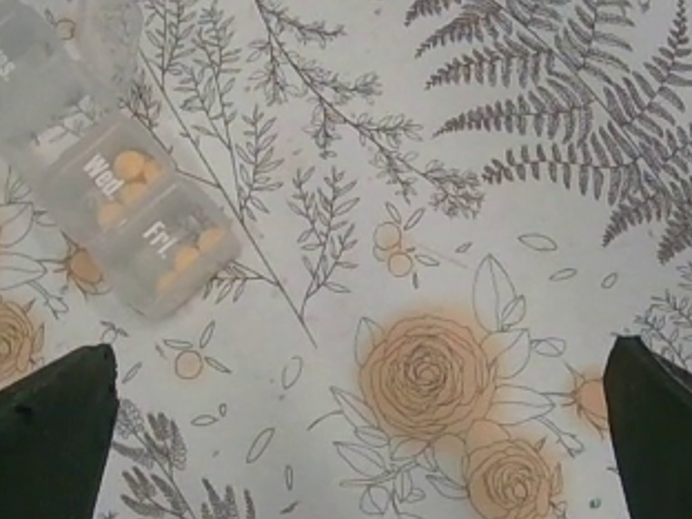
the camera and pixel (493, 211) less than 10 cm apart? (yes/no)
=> No
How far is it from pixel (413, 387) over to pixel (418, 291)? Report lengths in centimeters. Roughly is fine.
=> 3 cm
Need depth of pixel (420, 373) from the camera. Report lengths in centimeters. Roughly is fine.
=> 28 cm
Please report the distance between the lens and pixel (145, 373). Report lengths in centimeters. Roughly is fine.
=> 28 cm
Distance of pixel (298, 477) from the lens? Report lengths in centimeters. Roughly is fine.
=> 27 cm
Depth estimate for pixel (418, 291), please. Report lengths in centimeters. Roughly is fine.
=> 28 cm
